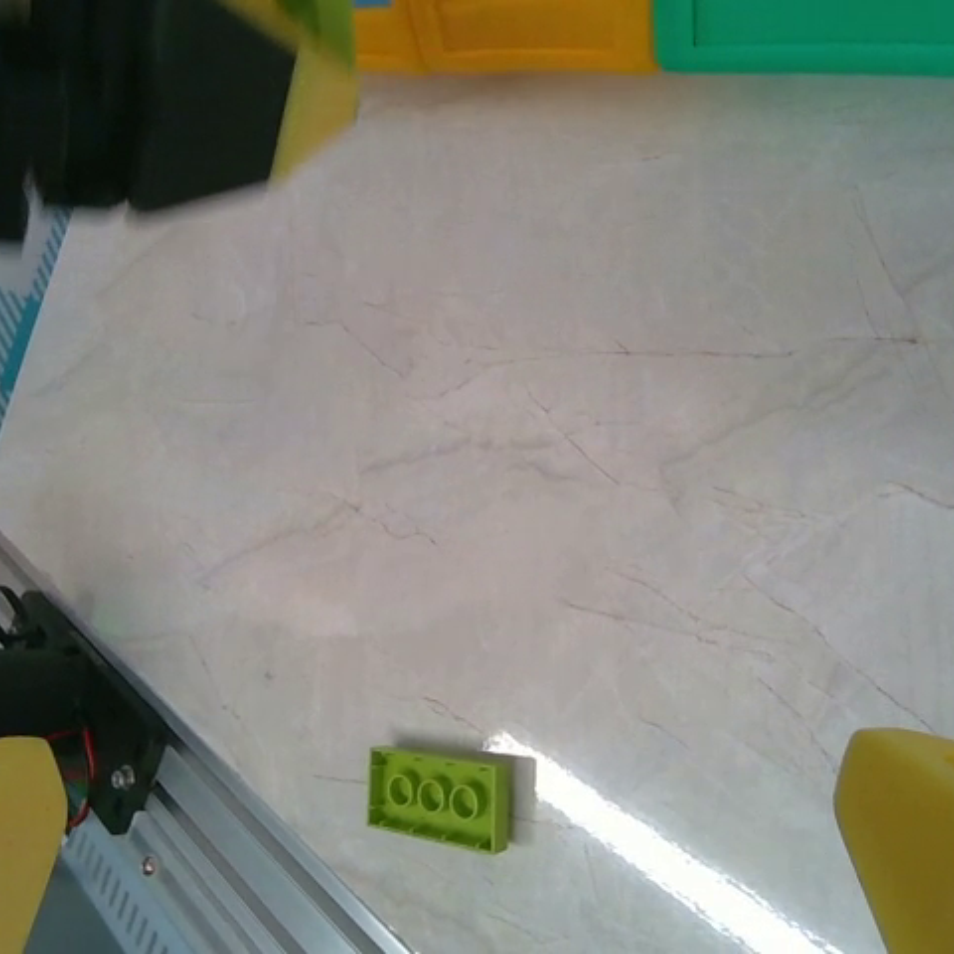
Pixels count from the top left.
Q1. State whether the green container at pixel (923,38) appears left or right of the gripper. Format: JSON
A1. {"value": "right"}

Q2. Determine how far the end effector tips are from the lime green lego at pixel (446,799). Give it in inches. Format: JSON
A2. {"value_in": 9.0}

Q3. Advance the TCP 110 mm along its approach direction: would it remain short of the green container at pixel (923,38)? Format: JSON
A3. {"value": true}

